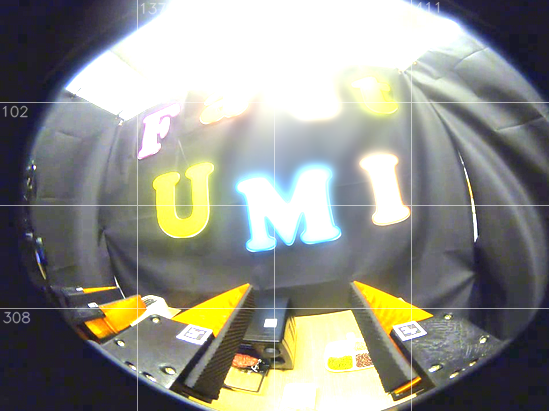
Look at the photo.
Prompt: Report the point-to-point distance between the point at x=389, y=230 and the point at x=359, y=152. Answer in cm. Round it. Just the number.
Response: 37

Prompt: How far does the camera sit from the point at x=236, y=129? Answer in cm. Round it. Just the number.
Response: 70

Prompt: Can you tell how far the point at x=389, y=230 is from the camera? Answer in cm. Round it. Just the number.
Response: 60

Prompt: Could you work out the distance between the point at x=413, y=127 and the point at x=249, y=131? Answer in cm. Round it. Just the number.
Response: 75

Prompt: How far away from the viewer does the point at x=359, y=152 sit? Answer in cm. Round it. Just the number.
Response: 66

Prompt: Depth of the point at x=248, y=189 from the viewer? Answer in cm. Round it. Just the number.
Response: 68

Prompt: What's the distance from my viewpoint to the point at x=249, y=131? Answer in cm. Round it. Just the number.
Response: 71

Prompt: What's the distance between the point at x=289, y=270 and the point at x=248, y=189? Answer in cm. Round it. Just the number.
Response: 37

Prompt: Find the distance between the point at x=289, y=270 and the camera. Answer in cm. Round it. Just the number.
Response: 64

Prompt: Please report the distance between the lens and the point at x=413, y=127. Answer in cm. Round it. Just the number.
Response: 62

